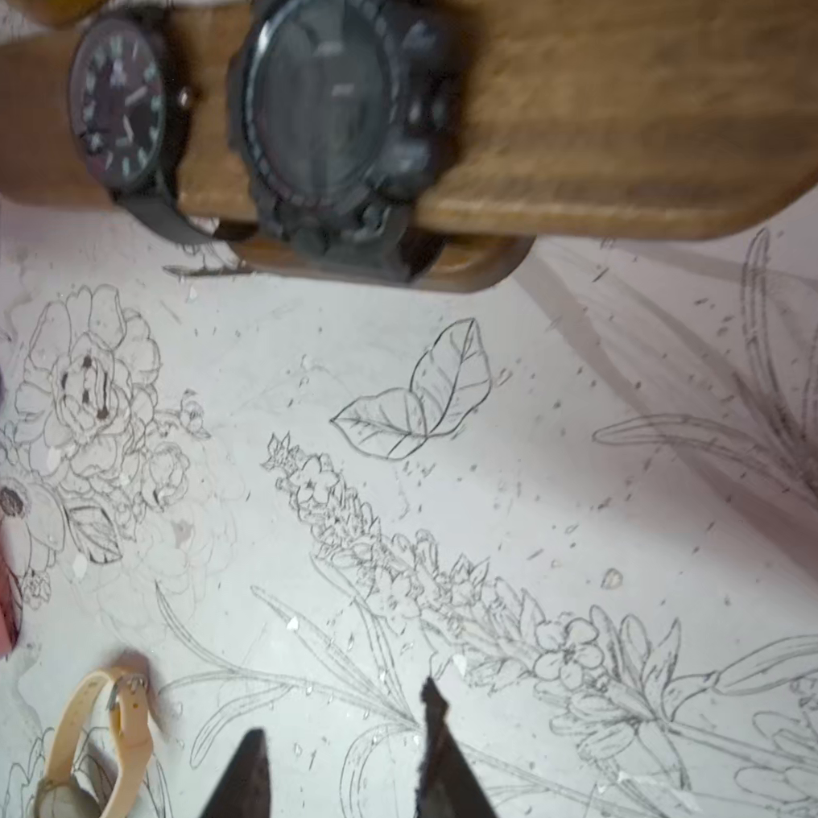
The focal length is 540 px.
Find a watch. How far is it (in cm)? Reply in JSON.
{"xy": [349, 64], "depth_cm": 11.0}
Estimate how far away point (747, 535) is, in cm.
15.8
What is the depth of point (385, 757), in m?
0.204
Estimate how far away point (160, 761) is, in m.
0.254
